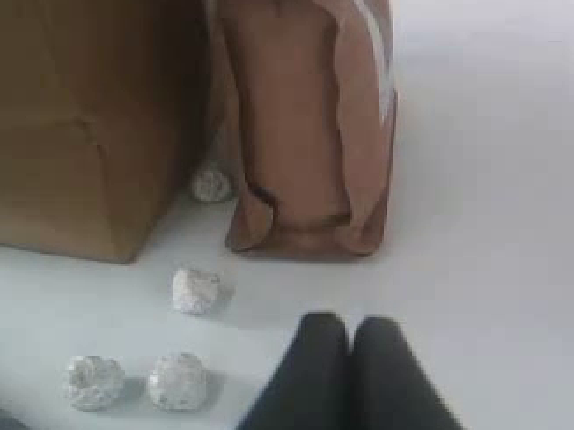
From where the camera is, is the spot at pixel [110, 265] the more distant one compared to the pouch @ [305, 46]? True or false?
True
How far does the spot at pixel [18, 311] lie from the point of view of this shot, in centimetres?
37.7 cm
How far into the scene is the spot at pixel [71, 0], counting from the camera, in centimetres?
30.6 cm
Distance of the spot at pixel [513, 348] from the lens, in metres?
0.329 m
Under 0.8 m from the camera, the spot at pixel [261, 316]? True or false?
True
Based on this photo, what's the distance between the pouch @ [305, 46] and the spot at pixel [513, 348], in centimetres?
13.8 cm
